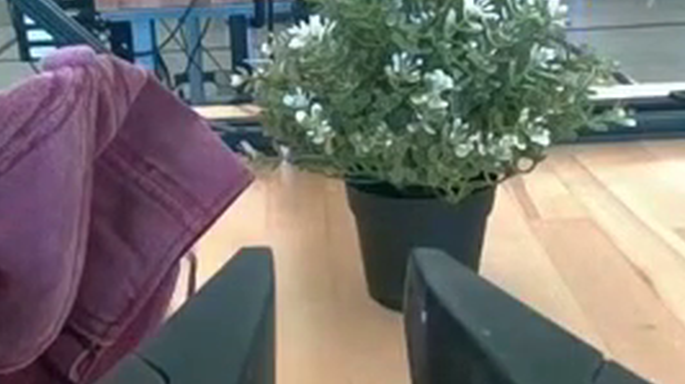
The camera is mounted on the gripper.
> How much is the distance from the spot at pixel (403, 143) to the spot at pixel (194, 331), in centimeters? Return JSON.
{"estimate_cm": 33.8}
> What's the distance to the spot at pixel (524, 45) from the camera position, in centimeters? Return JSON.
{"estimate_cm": 40.9}
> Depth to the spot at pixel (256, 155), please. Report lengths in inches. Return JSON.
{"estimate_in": 30.6}
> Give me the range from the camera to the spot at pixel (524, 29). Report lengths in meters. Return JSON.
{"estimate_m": 0.409}
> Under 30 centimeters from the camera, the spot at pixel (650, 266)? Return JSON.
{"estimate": false}
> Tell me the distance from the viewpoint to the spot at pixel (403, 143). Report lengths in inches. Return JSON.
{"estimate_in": 16.2}
